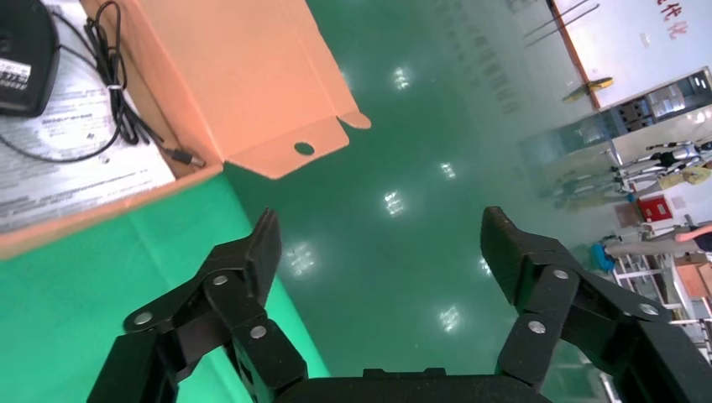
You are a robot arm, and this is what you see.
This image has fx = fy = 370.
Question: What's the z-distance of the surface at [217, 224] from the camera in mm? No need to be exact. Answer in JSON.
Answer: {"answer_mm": 383}

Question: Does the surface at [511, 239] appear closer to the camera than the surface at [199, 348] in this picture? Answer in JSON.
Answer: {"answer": false}

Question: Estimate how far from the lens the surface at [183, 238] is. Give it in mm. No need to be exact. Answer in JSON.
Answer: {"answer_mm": 354}

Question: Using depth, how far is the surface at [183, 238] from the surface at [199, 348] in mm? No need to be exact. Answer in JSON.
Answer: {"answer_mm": 282}

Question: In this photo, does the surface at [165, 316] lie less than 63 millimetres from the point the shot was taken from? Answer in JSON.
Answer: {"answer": false}

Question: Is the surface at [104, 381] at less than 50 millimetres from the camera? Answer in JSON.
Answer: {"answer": false}

